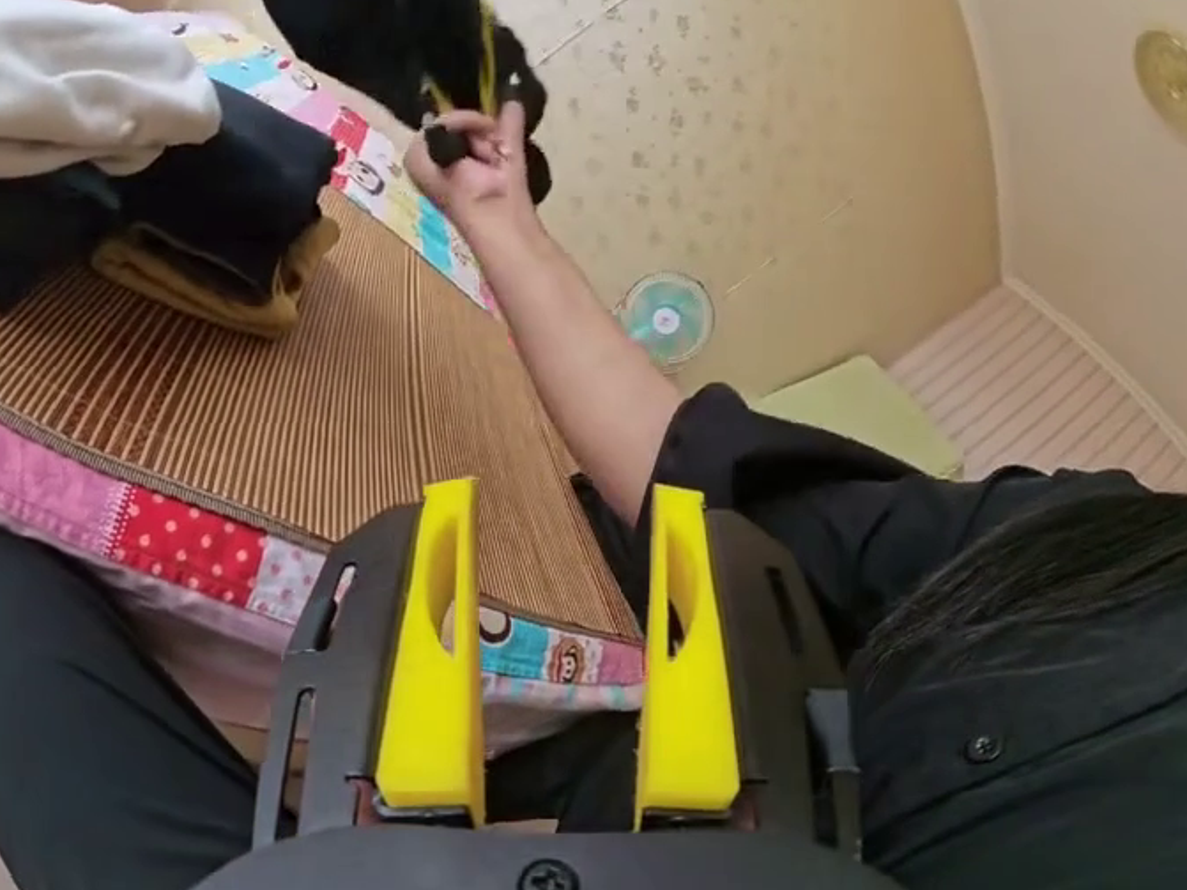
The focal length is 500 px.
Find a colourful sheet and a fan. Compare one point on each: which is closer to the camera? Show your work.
Colourful sheet: at (213, 613), depth ≈ 35.1 cm
Fan: at (667, 317), depth ≈ 200.2 cm
Comparison: 35.1 < 200.2
Closer to the camera: colourful sheet
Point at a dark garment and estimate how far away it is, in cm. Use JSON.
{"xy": [243, 199], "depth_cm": 39.2}
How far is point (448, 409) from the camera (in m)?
0.790
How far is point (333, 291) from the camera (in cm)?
70.1
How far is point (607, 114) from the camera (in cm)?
157.5
